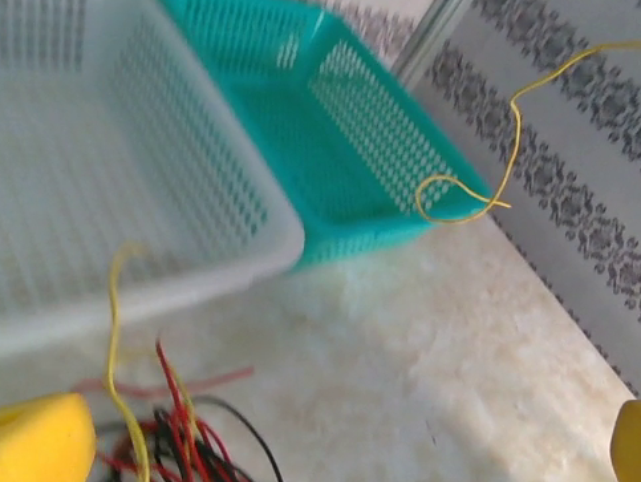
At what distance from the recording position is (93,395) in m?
0.348

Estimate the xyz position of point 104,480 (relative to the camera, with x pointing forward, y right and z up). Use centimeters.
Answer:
(32.0, -13.0, -14.3)

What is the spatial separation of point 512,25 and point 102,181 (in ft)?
1.994

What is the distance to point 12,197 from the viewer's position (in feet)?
1.334

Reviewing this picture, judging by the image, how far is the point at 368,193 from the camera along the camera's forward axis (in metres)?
0.625

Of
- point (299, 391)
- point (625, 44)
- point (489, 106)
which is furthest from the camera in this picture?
point (489, 106)

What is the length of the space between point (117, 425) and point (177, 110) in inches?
10.18

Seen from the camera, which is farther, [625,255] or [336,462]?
[625,255]

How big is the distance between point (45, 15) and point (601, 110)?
646 millimetres

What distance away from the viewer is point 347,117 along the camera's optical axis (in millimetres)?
665

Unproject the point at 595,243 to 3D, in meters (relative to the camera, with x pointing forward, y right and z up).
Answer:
(0.695, 0.378, -0.004)

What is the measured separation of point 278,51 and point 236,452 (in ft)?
1.636

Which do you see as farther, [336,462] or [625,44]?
[625,44]

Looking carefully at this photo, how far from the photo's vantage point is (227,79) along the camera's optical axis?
2.099ft

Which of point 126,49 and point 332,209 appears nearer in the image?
point 126,49

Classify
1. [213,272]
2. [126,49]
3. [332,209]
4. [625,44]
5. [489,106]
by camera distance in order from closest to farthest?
[213,272], [126,49], [332,209], [625,44], [489,106]

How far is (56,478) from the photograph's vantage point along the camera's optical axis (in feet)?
0.286

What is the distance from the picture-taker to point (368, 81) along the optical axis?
643mm

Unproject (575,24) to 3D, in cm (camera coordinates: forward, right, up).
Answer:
(67.4, 34.2, 29.0)

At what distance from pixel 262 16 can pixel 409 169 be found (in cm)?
25.4

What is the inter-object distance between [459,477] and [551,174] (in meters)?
0.469

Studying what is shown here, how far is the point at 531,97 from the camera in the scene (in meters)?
0.736

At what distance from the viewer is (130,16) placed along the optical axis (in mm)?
490
